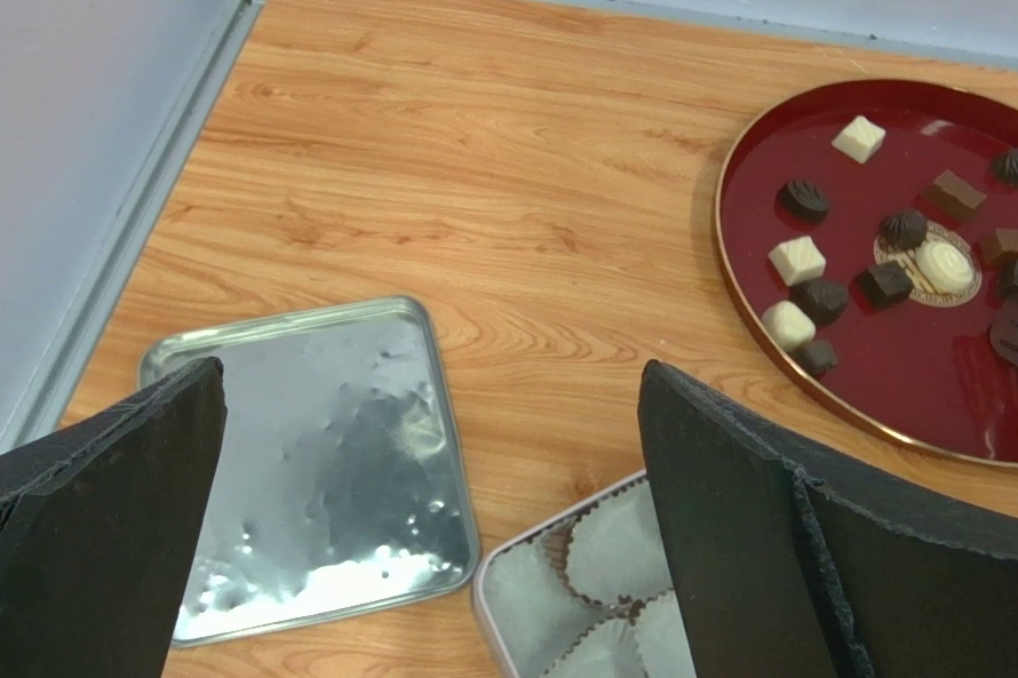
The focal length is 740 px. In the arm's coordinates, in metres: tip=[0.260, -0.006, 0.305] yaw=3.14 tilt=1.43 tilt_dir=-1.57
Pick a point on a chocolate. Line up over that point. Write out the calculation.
Chocolate: pixel (822, 297)
Spot straight below the gripper: (436, 613)
Offset right in the image ≈ 0.248 m
Offset up in the image ≈ 0.185 m
Image right, in the arm's axes = (cos(yaw), sin(yaw)) = (cos(3.14), sin(3.14)) = (-1.000, 0.002)
Image up, in the arm's axes = (-sin(yaw), cos(yaw)) = (-0.002, -1.000)
Move = offset right · image right + offset up · image up = 0.248 · (-1.000, 0.002) + 0.185 · (-0.002, -1.000) = (-0.248, -0.185) m
New position = tip + move = (0.260, -0.006) + (-0.248, -0.185) = (0.012, -0.191) m
Length of the move = √((-0.248)² + (-0.185)²) = 0.309 m
Lined up before the move (within 0.02 m)? 0.309 ≥ 0.02, so no
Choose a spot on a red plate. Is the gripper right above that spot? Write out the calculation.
Red plate: pixel (920, 383)
Spot straight below the gripper: (436, 613)
Offset right in the image ≈ 0.303 m
Offset up in the image ≈ 0.132 m
Image right, in the arm's axes = (cos(yaw), sin(yaw)) = (cos(3.14), sin(3.14)) = (-1.000, 0.002)
Image up, in the arm's axes = (-sin(yaw), cos(yaw)) = (-0.002, -1.000)
Move = offset right · image right + offset up · image up = 0.303 · (-1.000, 0.002) + 0.132 · (-0.002, -1.000) = (-0.303, -0.131) m
New position = tip + move = (0.260, -0.006) + (-0.303, -0.131) = (-0.043, -0.137) m
Length of the move = √((-0.303)² + (-0.131)²) = 0.330 m
Lined up (within 0.02 m)? 0.330 ≥ 0.02, so no
